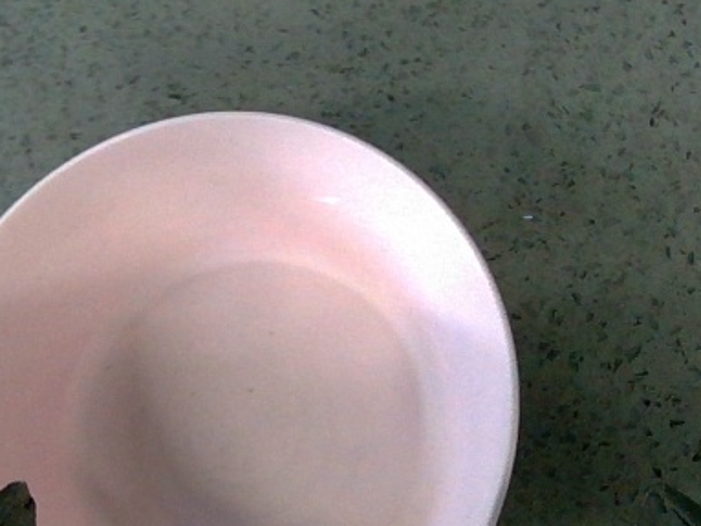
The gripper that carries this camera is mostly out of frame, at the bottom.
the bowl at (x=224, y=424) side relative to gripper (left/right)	left
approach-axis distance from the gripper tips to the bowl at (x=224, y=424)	0.066 metres
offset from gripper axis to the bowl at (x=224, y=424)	0.021 metres to the left and 0.035 metres down
